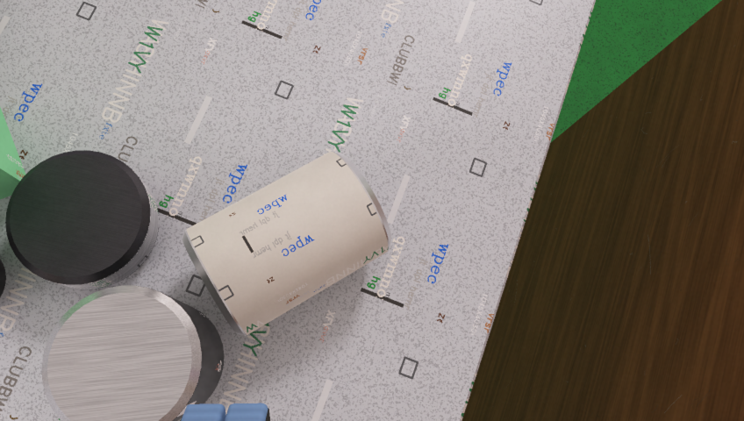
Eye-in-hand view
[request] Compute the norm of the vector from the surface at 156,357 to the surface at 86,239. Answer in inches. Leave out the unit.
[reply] 4.7
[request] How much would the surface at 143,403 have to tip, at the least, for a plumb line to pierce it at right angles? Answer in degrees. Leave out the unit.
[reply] 0
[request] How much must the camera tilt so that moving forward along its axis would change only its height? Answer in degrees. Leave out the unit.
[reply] 14
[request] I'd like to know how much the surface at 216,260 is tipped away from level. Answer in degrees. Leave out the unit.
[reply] 7
